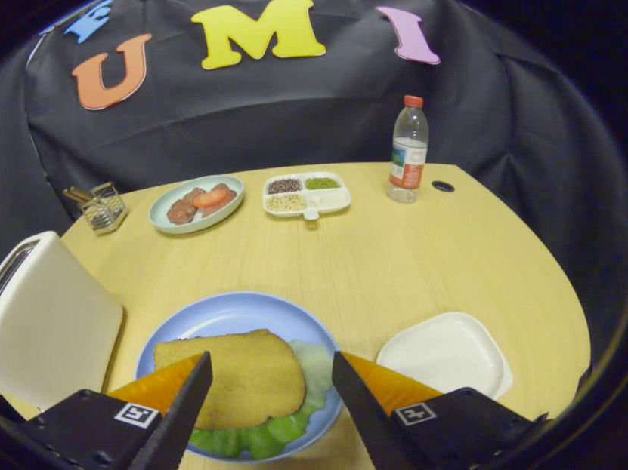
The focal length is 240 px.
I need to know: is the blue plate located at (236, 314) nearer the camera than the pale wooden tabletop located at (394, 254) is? Yes
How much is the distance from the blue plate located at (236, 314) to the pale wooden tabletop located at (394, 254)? 23 cm
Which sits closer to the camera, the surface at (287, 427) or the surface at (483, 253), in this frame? The surface at (287, 427)
